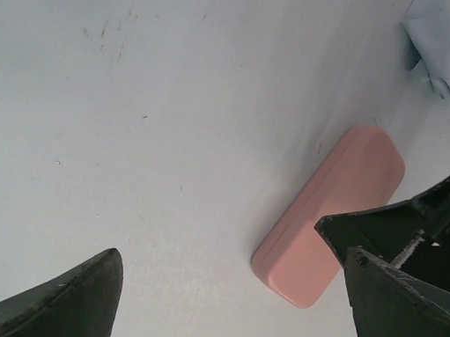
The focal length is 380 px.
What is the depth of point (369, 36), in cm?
31.5
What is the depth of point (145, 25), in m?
0.231
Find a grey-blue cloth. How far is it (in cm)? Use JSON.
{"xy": [441, 67], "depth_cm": 34.0}
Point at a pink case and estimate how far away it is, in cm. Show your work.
Location: (352, 184)
Endpoints: (275, 290), (389, 138)
Size in pixels = sqrt((389 - 275)^2 + (290 - 138)^2) = 190 px
True size: about 16.0 cm
Distance = focal length * true size / size in pixels = 380 * 16.0 / 190 = 32.0 cm
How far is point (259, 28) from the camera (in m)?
0.267
